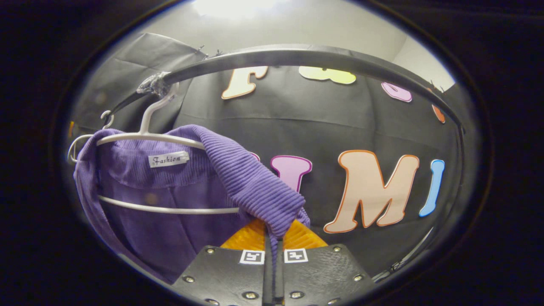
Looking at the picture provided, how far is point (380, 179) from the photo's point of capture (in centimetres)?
30.8

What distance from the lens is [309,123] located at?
1.349 ft

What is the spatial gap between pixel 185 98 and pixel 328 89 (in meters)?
0.68

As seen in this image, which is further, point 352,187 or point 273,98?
point 273,98

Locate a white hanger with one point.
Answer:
[146, 136]

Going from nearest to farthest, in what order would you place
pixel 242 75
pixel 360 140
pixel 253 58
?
pixel 253 58
pixel 360 140
pixel 242 75

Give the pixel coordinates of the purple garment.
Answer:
(255, 187)

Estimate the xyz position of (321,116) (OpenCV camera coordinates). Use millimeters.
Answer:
(157, -146, 403)

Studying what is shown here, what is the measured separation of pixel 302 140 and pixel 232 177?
32.8cm

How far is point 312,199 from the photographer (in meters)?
0.38

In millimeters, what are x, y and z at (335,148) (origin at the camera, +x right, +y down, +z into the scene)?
(185, -28, 374)

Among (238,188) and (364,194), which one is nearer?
(238,188)

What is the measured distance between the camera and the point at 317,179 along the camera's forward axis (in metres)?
0.38

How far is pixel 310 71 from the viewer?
0.45m

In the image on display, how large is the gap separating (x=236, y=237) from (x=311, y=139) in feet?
1.22

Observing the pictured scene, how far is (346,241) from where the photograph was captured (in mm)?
330

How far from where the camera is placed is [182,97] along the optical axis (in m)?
0.53

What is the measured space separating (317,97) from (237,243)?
495 millimetres

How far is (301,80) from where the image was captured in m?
0.45
